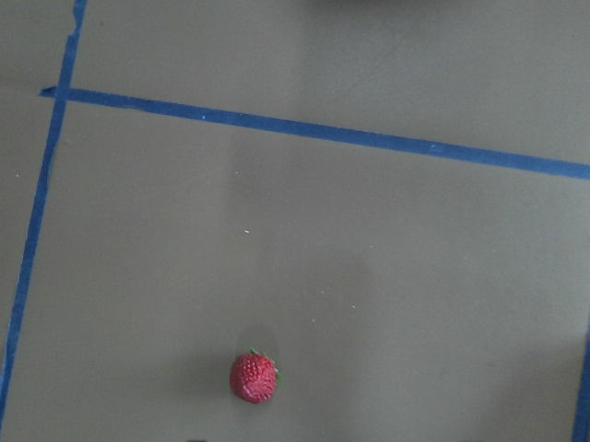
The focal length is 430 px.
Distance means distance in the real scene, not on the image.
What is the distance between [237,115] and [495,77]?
180 millimetres

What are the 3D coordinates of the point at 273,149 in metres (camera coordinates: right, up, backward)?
(-0.016, 0.050, -0.303)

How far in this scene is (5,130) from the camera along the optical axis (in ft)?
1.065

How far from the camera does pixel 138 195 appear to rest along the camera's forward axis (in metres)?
0.311

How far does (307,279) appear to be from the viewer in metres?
0.297

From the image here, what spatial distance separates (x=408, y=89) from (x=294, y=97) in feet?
0.262

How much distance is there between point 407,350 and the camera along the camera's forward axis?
0.946 ft

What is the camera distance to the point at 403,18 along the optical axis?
0.979 feet

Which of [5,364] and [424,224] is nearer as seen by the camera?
[424,224]

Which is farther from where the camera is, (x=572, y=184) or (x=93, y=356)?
(x=93, y=356)

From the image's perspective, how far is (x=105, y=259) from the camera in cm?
31.2

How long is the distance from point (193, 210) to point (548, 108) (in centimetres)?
25.4

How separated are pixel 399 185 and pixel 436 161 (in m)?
0.030

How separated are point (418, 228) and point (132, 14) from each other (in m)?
0.262

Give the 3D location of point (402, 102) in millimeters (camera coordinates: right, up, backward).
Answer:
(74, 81, -296)

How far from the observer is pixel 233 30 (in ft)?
1.018

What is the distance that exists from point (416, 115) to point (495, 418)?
21.0 centimetres

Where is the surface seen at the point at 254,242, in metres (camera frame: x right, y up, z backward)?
(-0.029, -0.016, -0.302)

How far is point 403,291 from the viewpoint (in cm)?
29.0

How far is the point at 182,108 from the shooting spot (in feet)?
1.020
